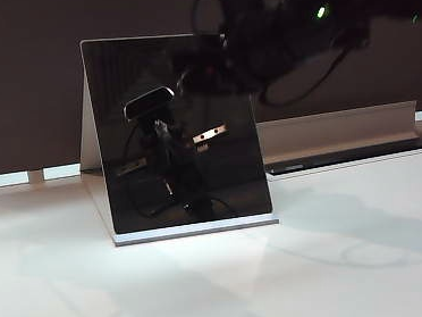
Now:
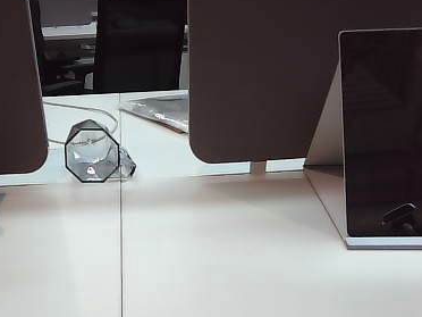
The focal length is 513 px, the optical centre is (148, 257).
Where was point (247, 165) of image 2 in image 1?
[24, 175]
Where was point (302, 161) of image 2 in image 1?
[77, 167]
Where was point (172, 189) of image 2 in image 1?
out of view
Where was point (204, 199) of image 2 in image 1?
out of view
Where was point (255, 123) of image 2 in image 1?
[24, 132]
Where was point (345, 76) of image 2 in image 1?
[91, 85]
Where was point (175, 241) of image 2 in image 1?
out of view
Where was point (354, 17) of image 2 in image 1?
[99, 28]
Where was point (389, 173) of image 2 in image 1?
[144, 171]
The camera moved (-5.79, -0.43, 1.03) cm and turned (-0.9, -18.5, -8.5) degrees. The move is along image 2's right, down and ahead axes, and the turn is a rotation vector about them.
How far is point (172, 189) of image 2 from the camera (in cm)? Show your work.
Match in image 1: out of view, so can't triangulate
Estimated depth ≈ 71.1 cm
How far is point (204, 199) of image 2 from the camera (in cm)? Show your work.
Match in image 1: out of view, so can't triangulate
Estimated depth ≈ 67.1 cm
